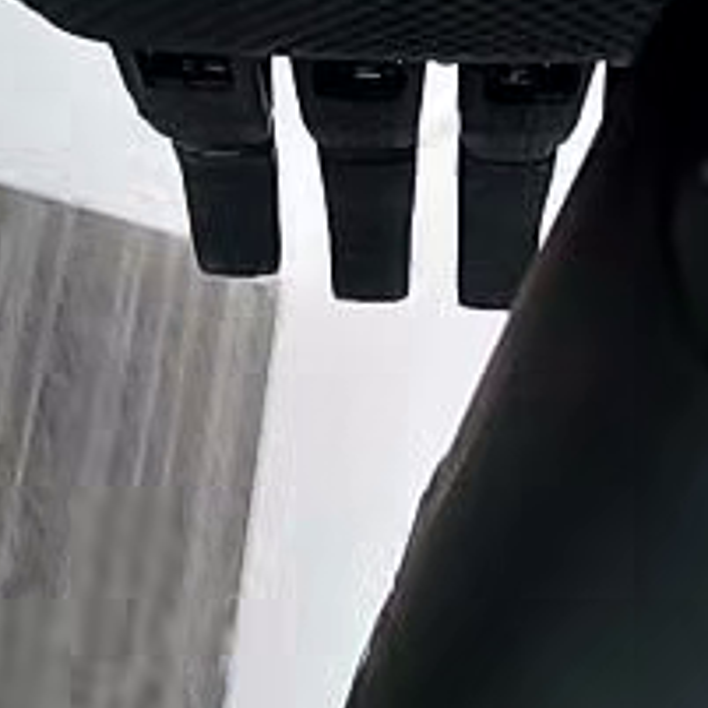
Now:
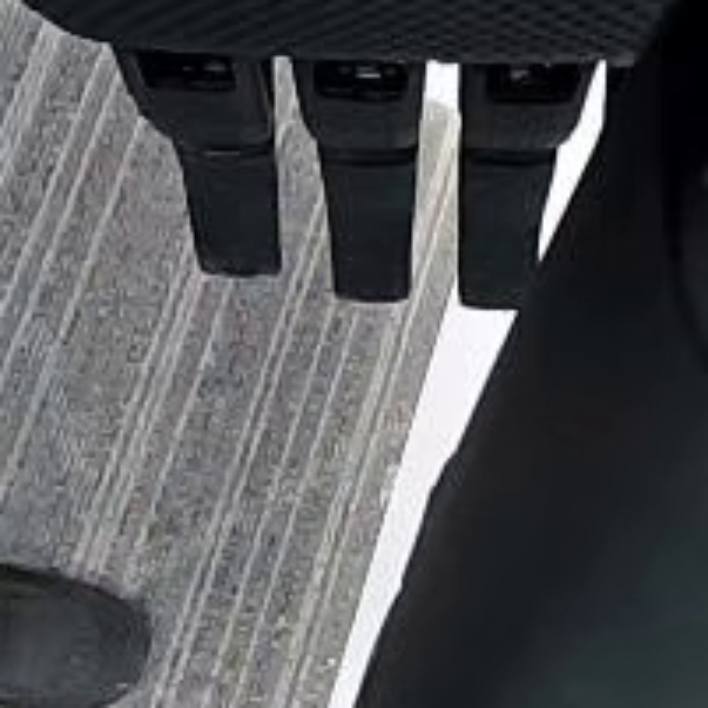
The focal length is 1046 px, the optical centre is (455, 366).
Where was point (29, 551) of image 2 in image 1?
out of view
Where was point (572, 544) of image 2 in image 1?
on the gripper
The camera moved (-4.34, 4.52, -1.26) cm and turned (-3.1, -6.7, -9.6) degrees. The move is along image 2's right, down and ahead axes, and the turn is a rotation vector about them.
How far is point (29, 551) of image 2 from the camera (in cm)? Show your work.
In image 1: out of view, so can't triangulate
Depth by eye ≈ 56.7 cm
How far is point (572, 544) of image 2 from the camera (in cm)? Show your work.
In image 1: it moves with the camera, so can't triangulate
Depth by eye ≈ 5.0 cm
